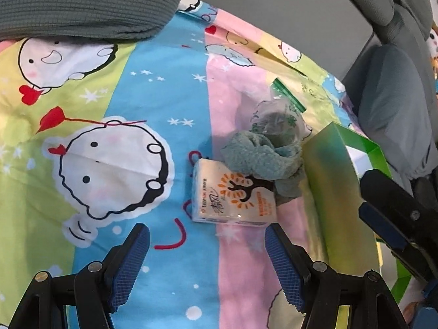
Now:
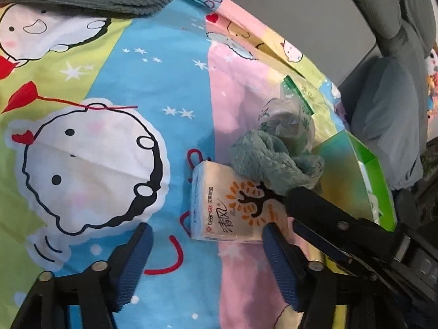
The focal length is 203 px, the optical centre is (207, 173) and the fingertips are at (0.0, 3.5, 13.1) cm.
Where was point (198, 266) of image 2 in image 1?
[198, 243]
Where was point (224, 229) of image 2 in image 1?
[216, 210]
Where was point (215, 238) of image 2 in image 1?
[210, 219]
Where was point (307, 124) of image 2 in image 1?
[293, 121]
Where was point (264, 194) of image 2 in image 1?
[252, 183]
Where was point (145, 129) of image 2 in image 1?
[153, 137]
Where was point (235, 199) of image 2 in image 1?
[226, 187]
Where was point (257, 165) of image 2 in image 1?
[244, 160]
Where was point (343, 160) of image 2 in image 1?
[335, 150]
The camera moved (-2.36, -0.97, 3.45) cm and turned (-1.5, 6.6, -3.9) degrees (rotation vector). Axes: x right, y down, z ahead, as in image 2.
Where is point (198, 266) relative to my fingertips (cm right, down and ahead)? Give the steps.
Same point in image 1: (198, 243)
Lens distortion: too large to triangulate
Depth ~ 12.7 cm
Right of the camera ~ -0.6 cm
Down from the camera ~ 6.3 cm
From the fingertips = (right, down, depth) - fingertips = (-0.6, 6.3, 12.7) - (0.0, 3.5, 13.1) = (-0.6, 2.8, -0.4) cm
Between the fingers? no
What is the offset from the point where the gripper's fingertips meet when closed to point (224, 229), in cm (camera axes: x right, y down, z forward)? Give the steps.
Same point in image 1: (216, 210)
Lens distortion: small
With the camera's turn undone = (216, 210) rotated by (1.5, -6.6, 3.9) degrees = (190, 204)
Shift in x = 190 - 224 = -34 px
Pixels from centre = 190 - 207 = -17 px
Depth = (focal length * move right - pixels from centre * move ahead) / shift = (203 * (-2.36) - (-17) * 3.45) / (-34) = (-479.08 - (-58.65)) / (-34) = -420.43 / (-34) = 12.4 cm
Right of the camera = (x - centre x) * depth / focal length = (224 - 207) * 12.4 / 203 = 1.0 cm
Down from the camera = (y - centre y) * depth / focal length = (229 - 173) * 12.4 / 203 = 3.4 cm
From the fingertips = (right, down, depth) - fingertips = (1.0, 3.4, 12.4) - (0.0, 3.5, 13.1) = (1.0, -0.1, -0.7) cm
Between the fingers? yes
